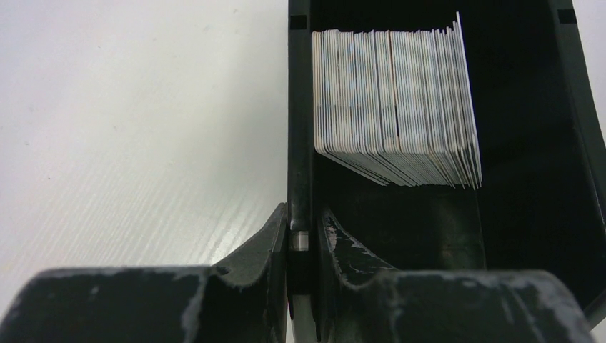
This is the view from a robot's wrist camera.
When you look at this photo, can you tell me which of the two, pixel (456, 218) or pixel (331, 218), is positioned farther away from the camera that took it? The farther one is pixel (456, 218).
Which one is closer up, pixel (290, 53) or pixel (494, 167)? Pixel (290, 53), I think.
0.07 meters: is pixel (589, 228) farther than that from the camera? yes
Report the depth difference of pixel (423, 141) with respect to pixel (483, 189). -0.055 meters.
